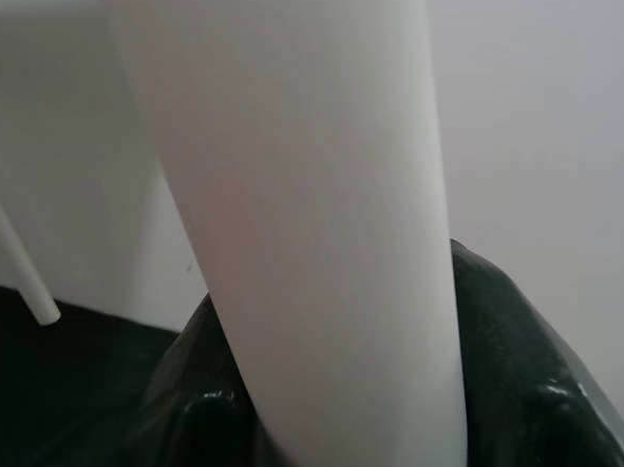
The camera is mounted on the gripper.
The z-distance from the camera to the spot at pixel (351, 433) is 60 mm.
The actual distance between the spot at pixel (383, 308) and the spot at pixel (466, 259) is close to 22 mm.
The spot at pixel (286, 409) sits 61 mm from the camera.
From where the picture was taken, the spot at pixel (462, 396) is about 63 mm away.
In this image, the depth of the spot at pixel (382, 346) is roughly 57 mm.
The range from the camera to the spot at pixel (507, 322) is 62 mm.
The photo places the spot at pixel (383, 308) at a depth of 56 mm.
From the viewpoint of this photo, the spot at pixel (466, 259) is 70 mm away.
